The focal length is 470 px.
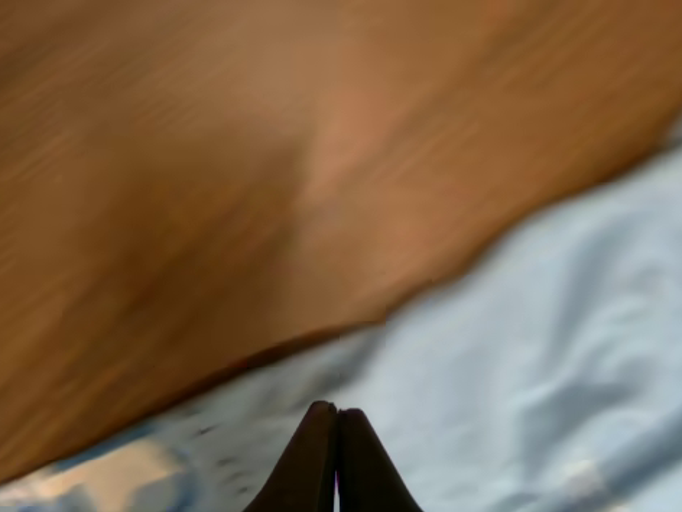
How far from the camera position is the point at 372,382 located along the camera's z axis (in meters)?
0.241

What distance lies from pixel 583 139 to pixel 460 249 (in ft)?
0.275

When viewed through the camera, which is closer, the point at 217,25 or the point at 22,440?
the point at 217,25

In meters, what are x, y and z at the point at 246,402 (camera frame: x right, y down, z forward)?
(-0.047, 0.073, 0.233)

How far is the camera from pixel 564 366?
0.260 m

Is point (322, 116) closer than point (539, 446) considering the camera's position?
Yes

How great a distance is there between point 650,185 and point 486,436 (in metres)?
0.162

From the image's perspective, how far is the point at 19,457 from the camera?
223 mm

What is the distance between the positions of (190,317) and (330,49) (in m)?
0.140

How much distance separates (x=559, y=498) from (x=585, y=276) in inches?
5.34

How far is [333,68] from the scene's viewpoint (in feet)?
0.697

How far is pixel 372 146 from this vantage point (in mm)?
222

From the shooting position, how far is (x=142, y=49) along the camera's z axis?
7.83 inches

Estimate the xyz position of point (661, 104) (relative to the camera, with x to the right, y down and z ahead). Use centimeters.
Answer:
(16.5, -7.8, 24.0)

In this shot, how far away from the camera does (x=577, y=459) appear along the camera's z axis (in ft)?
0.897

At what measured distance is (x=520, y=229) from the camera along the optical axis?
240mm

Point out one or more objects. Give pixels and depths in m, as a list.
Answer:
- blue cloth (630, 316): 0.261 m

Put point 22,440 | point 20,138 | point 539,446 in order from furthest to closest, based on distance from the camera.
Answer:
point 539,446, point 22,440, point 20,138
